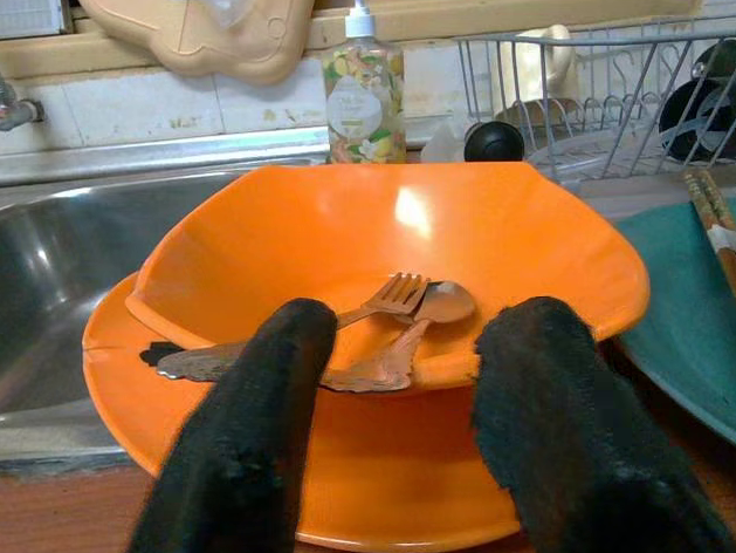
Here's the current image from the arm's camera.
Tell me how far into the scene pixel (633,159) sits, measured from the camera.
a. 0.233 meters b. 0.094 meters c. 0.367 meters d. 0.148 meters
c. 0.367 meters
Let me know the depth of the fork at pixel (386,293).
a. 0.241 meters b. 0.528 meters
a. 0.241 meters
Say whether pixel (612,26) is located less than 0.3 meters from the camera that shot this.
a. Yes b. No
b. No
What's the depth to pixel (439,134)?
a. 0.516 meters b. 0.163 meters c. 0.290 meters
a. 0.516 meters
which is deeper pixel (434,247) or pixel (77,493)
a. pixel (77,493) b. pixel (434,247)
b. pixel (434,247)
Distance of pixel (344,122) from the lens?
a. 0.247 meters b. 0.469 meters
b. 0.469 meters
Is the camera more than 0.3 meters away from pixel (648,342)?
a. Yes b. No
b. No
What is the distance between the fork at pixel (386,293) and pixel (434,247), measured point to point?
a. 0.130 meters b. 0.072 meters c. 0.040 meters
c. 0.040 meters
